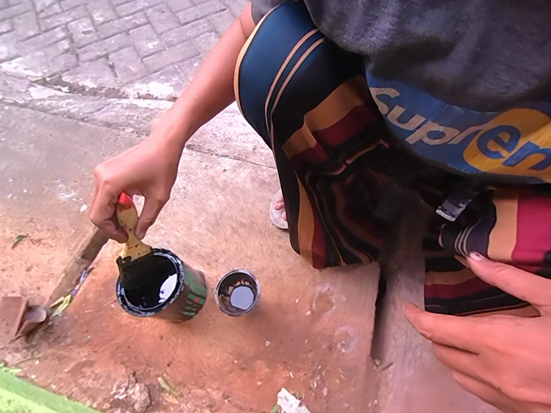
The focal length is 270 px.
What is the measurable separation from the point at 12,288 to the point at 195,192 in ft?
1.278

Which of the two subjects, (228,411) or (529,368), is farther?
(228,411)

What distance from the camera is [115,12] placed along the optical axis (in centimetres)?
109.4

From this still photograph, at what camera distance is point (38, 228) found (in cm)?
57.5

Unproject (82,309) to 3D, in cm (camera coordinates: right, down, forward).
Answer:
(-36.3, 19.5, 50.8)

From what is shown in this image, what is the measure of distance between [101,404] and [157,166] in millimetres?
404

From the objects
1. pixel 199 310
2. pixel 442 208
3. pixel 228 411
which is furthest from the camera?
pixel 199 310

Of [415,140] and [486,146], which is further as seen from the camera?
[415,140]

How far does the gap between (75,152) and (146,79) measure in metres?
0.400

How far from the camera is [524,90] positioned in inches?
6.30

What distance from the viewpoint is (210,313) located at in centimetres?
50.0

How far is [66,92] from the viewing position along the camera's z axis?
0.885 meters

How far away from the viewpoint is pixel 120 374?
45.3 centimetres

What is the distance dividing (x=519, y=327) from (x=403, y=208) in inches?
16.64

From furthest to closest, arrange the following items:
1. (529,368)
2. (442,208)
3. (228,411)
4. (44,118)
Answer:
(44,118)
(228,411)
(442,208)
(529,368)

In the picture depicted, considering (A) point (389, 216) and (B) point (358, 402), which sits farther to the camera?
(A) point (389, 216)

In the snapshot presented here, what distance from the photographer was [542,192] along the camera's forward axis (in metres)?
0.214

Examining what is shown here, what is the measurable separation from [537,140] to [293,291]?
0.415 metres

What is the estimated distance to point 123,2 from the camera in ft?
3.690

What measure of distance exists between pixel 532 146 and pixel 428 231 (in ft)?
1.208

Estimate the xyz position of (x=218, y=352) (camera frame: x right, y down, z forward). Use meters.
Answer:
(-0.099, 0.256, 0.472)

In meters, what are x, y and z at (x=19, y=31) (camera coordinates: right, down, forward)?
(-0.991, -0.677, 1.044)

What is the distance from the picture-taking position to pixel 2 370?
17.56 inches
